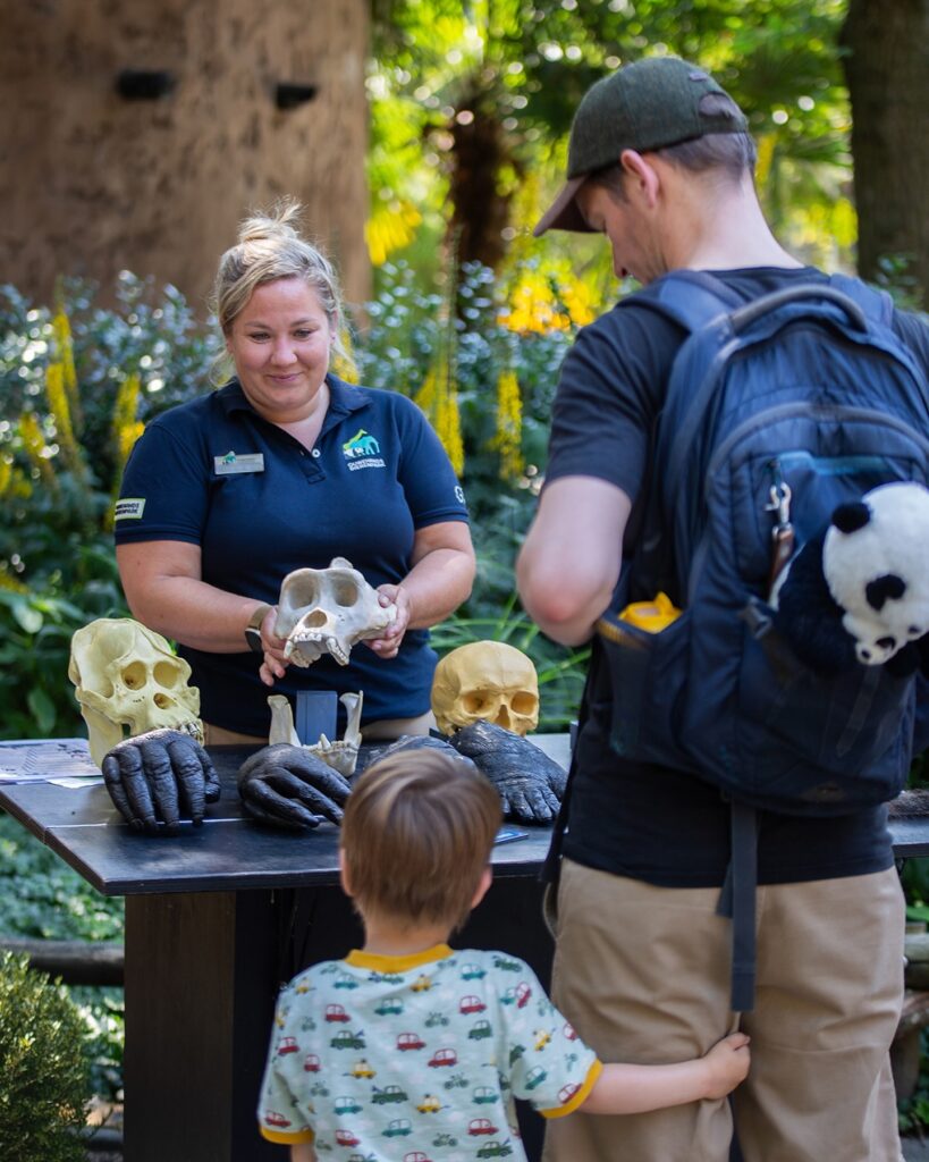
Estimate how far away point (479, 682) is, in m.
3.971
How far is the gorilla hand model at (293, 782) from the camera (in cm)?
329.9
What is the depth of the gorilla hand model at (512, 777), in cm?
352.9
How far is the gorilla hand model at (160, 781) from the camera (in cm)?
331.2
